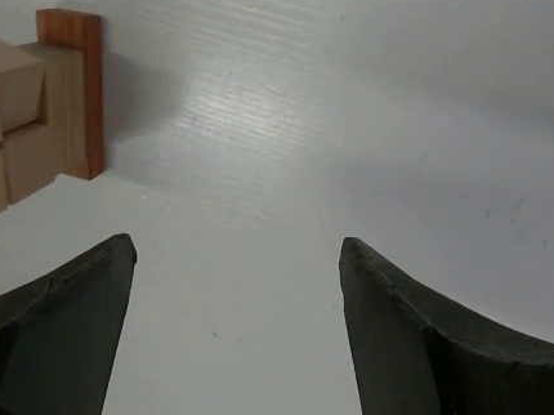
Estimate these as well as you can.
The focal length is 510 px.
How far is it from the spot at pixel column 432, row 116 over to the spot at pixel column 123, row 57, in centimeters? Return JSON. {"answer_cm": 15.7}
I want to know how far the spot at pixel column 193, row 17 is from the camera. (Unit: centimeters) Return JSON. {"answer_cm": 23.8}
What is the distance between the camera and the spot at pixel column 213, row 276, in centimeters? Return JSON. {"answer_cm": 30.1}
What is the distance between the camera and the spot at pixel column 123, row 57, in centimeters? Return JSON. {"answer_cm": 25.8}
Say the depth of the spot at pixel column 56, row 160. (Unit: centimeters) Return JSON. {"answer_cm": 24.5}
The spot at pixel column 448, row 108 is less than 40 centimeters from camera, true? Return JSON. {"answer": true}
